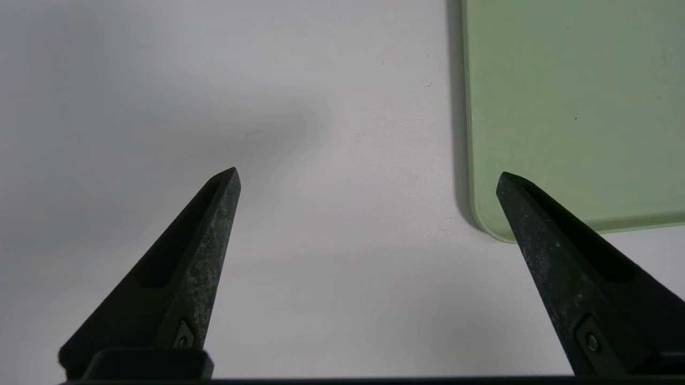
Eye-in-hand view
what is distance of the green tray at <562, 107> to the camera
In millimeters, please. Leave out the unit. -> 253
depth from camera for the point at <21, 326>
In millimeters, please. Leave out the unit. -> 235
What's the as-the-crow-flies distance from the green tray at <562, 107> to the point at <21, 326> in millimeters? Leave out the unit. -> 414
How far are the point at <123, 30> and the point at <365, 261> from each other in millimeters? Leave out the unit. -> 226
